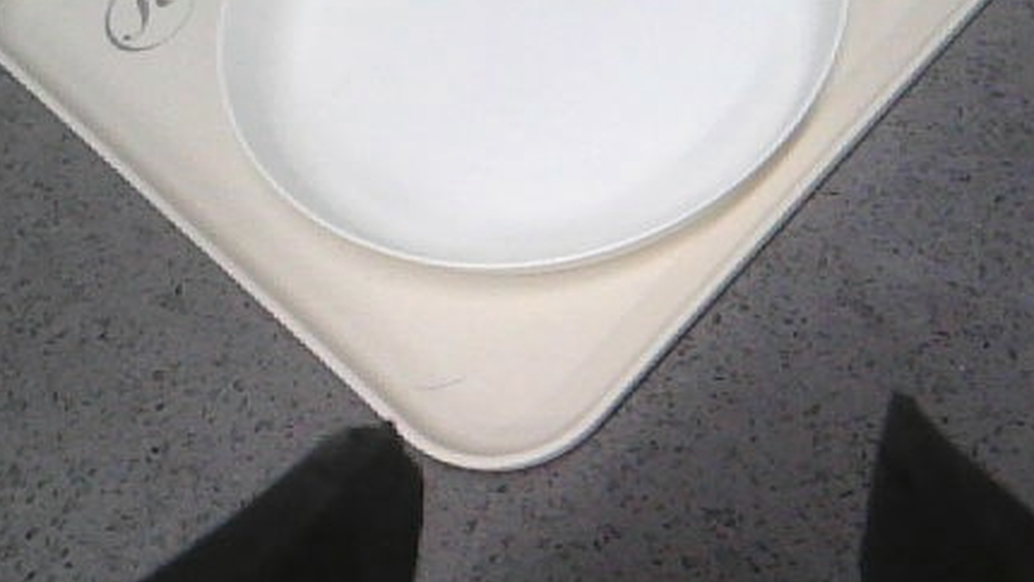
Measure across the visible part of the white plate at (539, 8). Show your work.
Actual size ≈ 18.3 cm
Edge pixels: (224, 15), (842, 15)
Size in the image = 842 − 224 = 618 px
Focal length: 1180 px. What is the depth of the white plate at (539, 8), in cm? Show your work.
Distance = focal length × actual size ÷ size in the image = 1180 × 18.3 ÷ 618 = 34.9 cm
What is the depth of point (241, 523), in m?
0.10
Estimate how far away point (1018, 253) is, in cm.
30.9
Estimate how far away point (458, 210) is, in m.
0.33
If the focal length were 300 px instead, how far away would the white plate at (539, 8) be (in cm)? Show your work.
Distance = focal length × actual size ÷ size in the image = 300 × 18.3 ÷ 618 = 8.9 cm
